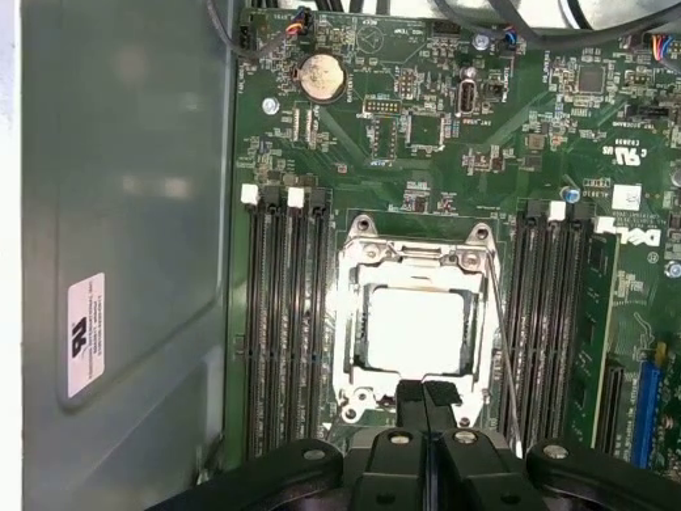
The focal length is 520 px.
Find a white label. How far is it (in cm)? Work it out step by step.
Pixel: (88, 334)
Edge pixels: (86, 278), (86, 387)
Size in the image = 387 - 278 = 109 px
True size ≈ 3.1 cm
Depth = focal length · true size / size in the image = 520 · 3.1 / 109 = 14.8 cm
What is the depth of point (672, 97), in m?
0.24
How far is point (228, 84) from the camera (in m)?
0.24
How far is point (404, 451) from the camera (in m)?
0.11
